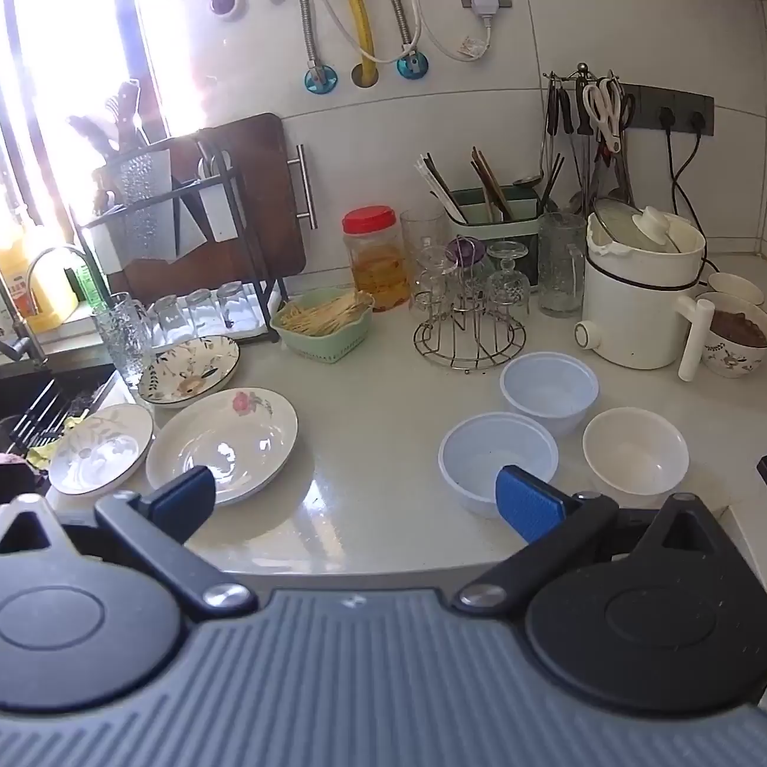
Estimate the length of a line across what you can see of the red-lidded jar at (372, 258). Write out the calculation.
Actual size ≈ 9.2 cm
Opposite edges: (350, 263), (403, 253)
Size in the image = √((403 − 350)² + (263 − 253)²) = 54 px
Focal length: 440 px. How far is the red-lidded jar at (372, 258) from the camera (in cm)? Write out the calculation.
Distance = focal length × actual size ÷ size in the image = 440 × 9.2 ÷ 54 = 75.0 cm
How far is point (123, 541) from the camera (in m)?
0.067
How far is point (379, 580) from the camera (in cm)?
36.1
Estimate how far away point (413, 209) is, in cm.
72.5
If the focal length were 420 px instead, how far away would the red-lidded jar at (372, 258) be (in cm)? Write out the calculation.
Distance = focal length × actual size ÷ size in the image = 420 × 9.2 ÷ 54 = 71.6 cm
